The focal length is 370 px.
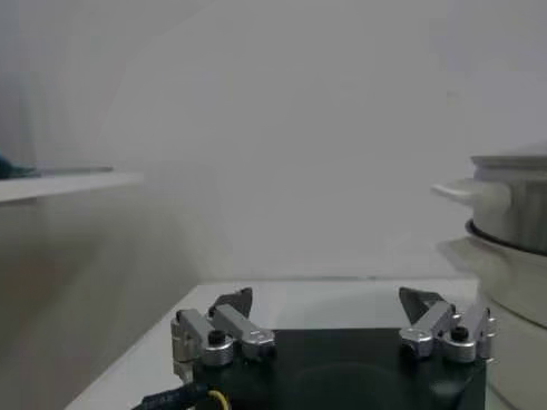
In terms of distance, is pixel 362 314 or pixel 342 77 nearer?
pixel 362 314

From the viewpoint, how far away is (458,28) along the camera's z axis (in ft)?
1.91

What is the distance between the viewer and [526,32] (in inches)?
22.27

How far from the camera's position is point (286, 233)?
2.224 feet

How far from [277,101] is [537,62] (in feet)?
1.45

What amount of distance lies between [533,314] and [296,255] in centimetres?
44.7

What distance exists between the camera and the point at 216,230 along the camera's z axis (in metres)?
0.70

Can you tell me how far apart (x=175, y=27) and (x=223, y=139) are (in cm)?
20.9

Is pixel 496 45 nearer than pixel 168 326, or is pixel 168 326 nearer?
pixel 168 326

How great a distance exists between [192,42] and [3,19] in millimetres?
345

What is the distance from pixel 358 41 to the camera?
0.61 meters

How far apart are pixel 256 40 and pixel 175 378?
0.53 metres

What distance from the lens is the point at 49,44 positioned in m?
0.69

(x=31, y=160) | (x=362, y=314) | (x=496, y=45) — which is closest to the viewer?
(x=362, y=314)

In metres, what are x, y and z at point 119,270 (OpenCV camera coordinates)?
(-0.297, 0.127, 0.739)

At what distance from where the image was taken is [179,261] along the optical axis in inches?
28.24

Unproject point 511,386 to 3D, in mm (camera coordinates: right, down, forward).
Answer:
(203, 154, 290)

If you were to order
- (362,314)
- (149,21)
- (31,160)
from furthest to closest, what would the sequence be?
1. (31,160)
2. (149,21)
3. (362,314)

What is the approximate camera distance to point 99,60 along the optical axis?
684 millimetres

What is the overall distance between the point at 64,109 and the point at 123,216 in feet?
0.72

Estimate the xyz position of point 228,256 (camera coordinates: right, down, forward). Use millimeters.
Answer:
(-82, 98, 701)

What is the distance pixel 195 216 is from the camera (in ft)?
2.29

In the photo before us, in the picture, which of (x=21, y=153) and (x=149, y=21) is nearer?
(x=149, y=21)
